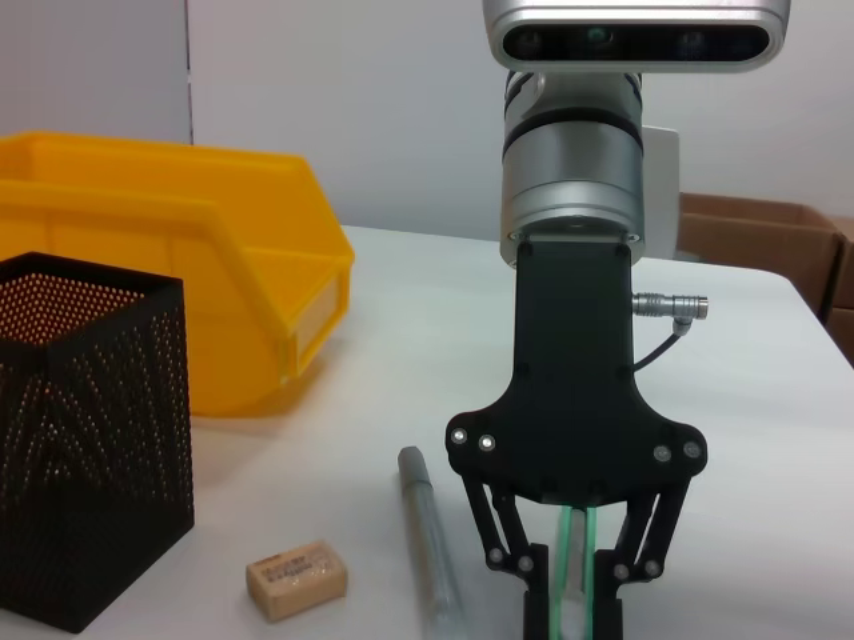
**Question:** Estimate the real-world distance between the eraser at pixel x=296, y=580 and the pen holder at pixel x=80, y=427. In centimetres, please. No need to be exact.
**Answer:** 9

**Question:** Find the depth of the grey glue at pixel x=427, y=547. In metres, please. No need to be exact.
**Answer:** 0.32

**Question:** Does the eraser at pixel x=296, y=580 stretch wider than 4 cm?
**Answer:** no

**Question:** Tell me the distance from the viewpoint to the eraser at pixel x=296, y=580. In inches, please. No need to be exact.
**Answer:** 12

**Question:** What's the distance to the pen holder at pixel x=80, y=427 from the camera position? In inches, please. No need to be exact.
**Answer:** 11

